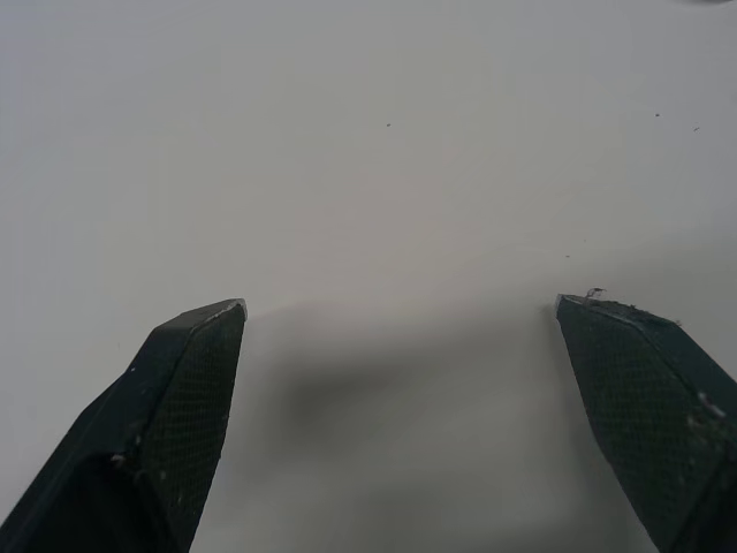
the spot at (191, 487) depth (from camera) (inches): 2.7
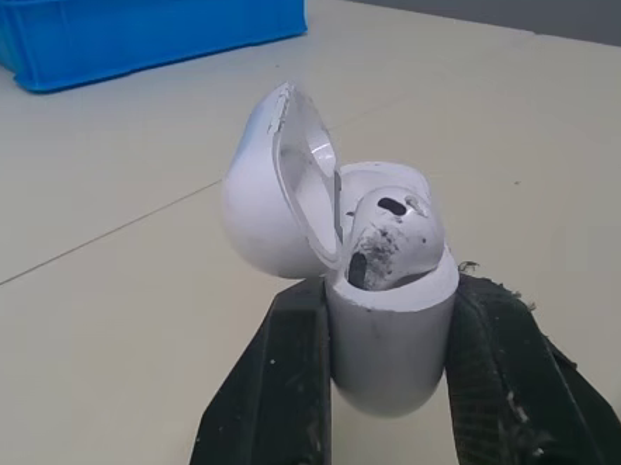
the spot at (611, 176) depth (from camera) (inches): 11.9
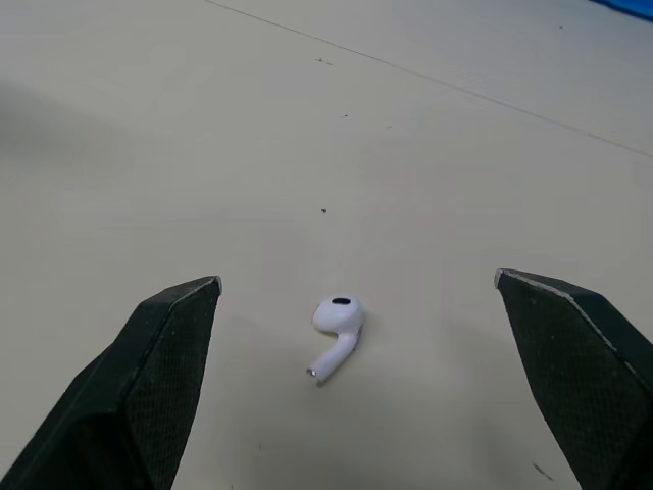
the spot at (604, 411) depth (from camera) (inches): 2.5
